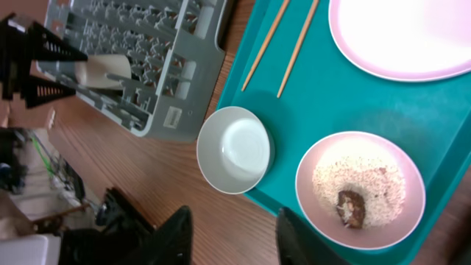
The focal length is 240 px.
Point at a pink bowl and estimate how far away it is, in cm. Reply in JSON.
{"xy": [378, 238], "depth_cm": 24.3}
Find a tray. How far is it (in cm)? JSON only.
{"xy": [335, 99], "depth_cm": 30.2}
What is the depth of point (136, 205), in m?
0.510
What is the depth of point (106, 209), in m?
0.521
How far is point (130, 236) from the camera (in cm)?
43.6
